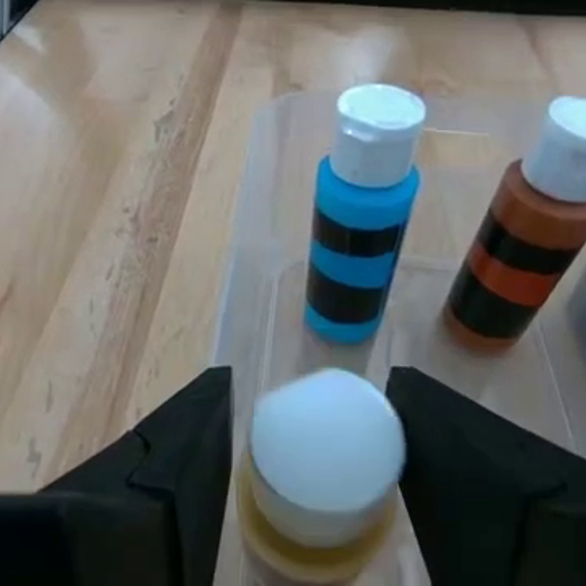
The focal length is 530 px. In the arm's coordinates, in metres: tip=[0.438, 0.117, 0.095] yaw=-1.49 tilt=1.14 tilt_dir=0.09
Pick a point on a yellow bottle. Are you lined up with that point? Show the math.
Yellow bottle: at (323, 464)
Spot straight below the gripper: (295, 552)
Offset right in the image: about 0.001 m
Offset up in the image: about -0.022 m, after correcting for the viewing angle (in raw pixels, the point is above the landing spot)
Image right, in the arm's axes = (cos(yaw), sin(yaw)) = (cos(-1.49), sin(-1.49)) = (0.081, -0.997)
Image up, in the arm's axes = (-sin(yaw), cos(yaw)) = (0.997, 0.081)
Move = offset right * image right + offset up * image up = 0.001 * (0.081, -0.997) + (-0.022) * (0.997, 0.081) = (-0.022, -0.003) m
Goal = tip + move = (0.438, 0.117) + (-0.022, -0.003) = (0.416, 0.114) m
Distance to move = sqrt((-0.022)^2 + (-0.003)^2) = 0.022 m
Lined up (within 0.02 m)? 0.022 >= 0.02, so no
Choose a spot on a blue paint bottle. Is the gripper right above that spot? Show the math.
Blue paint bottle: at (360, 212)
Spot straight below the gripper: (295, 552)
Offset right in the image: about 0.023 m
Offset up in the image: about 0.078 m
Image right, in the arm's axes = (cos(yaw), sin(yaw)) = (cos(-1.49), sin(-1.49)) = (0.081, -0.997)
Image up, in the arm's axes = (-sin(yaw), cos(yaw)) = (0.997, 0.081)
Move = offset right * image right + offset up * image up = 0.023 * (0.081, -0.997) + 0.078 * (0.997, 0.081) = (0.080, -0.017) m
Goal = tip + move = (0.438, 0.117) + (0.080, -0.017) = (0.518, 0.100) m
Distance to move = sqrt(0.080^2 + (-0.017)^2) = 0.082 m
Lined up (within 0.02 m)? 0.082 >= 0.02, so no
